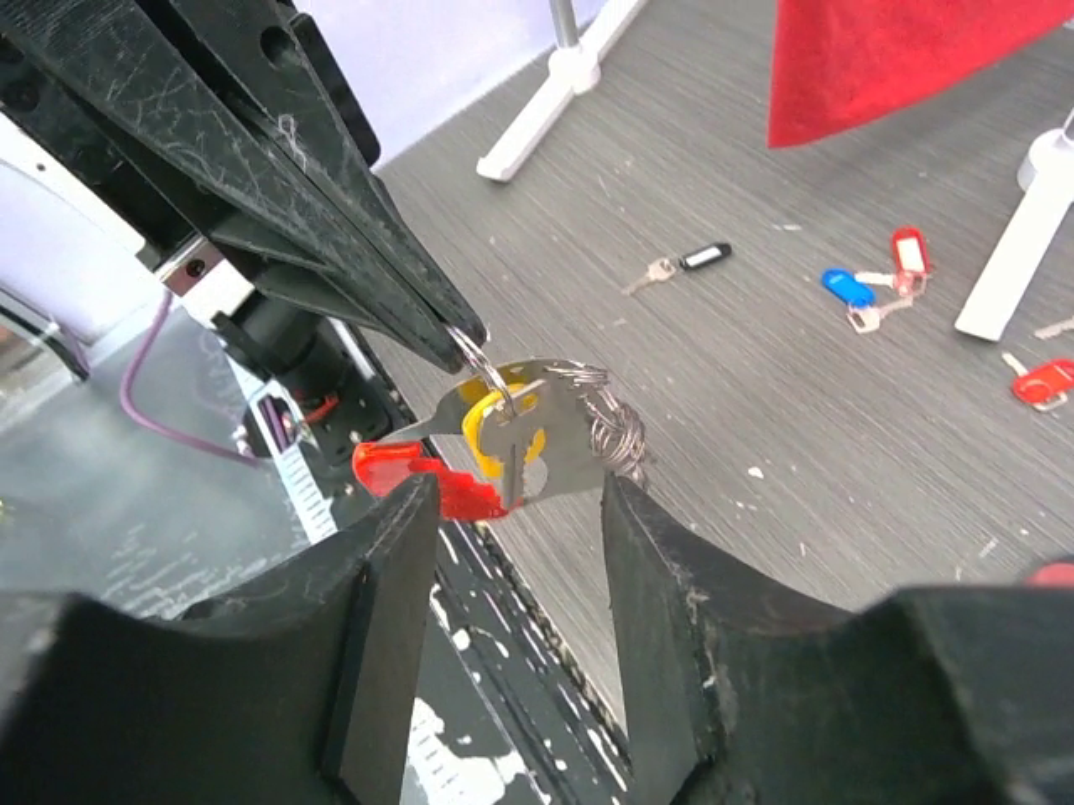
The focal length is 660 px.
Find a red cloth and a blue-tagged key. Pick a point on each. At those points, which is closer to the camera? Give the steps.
Red cloth: pixel (851, 59), depth ≈ 42.3 cm
Blue-tagged key: pixel (856, 294), depth ≈ 53.4 cm
Comparison: 42.3 < 53.4
Answer: red cloth
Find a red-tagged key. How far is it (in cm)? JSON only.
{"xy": [457, 485], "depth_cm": 18.4}
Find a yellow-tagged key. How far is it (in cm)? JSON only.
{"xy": [490, 465], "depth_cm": 18.0}
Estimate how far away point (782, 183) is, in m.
0.614
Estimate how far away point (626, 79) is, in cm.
75.3
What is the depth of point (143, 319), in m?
0.801
